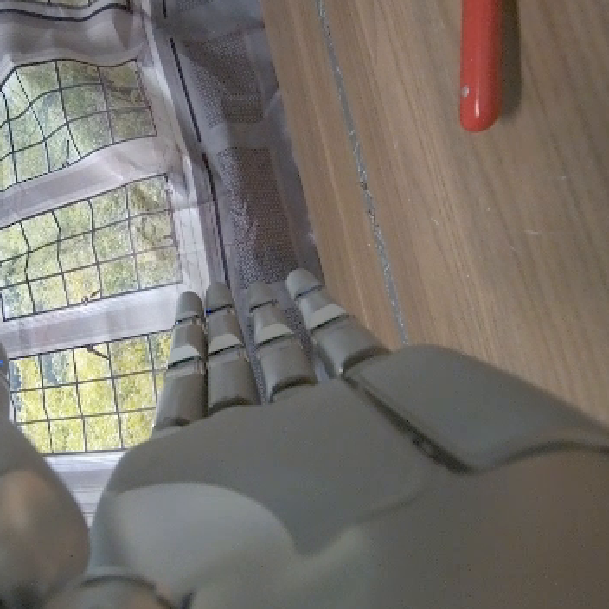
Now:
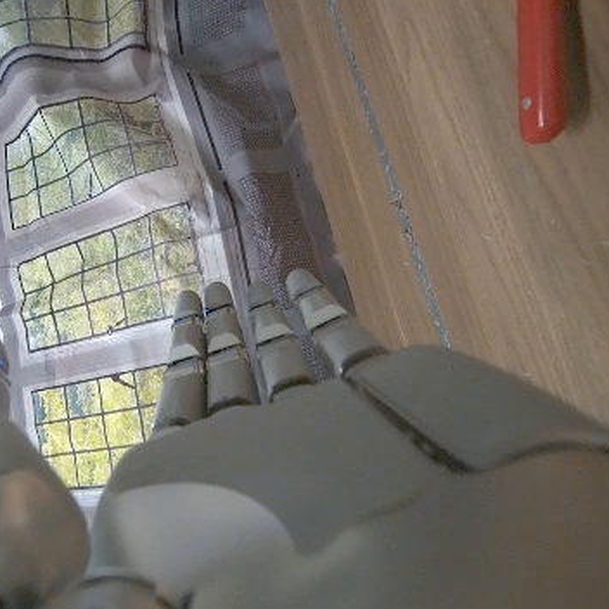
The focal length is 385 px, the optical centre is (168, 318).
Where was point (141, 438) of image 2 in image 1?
[113, 407]
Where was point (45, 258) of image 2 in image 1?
[21, 226]
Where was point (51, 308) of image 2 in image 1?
[26, 277]
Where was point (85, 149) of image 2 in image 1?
[62, 114]
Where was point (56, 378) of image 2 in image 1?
[31, 347]
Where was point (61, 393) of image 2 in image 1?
[36, 362]
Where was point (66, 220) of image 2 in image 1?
[42, 187]
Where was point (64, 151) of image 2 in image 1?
[41, 114]
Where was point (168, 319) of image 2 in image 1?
[144, 292]
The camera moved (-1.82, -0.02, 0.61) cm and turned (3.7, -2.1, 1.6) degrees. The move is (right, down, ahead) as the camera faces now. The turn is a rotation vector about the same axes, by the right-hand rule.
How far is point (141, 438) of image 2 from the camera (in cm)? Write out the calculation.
In image 1: (113, 407)
Lens distortion: small, but non-square pixels can throw off triangulation
Depth by eye ~ 61.4 cm
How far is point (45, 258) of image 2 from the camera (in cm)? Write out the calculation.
In image 1: (21, 226)
Lens distortion: small, but non-square pixels can throw off triangulation
Depth by eye ~ 69.9 cm
